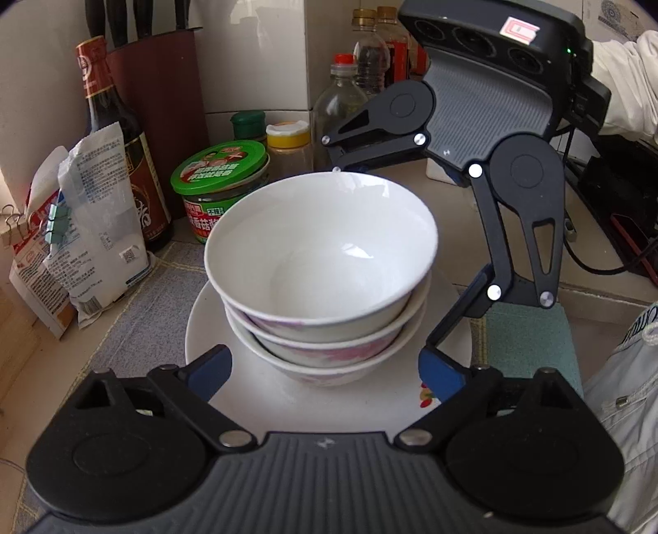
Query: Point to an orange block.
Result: I can't find the orange block in this picture.
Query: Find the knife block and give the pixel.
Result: x=160, y=82
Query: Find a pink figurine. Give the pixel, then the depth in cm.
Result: This photo doesn't show any pink figurine.
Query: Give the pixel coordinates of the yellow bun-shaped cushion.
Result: I don't see the yellow bun-shaped cushion anywhere in the frame.
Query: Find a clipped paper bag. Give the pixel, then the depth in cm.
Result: x=94, y=222, 21.1 cm
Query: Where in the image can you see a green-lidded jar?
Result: x=221, y=173
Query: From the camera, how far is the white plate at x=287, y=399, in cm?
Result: 18.0 cm.
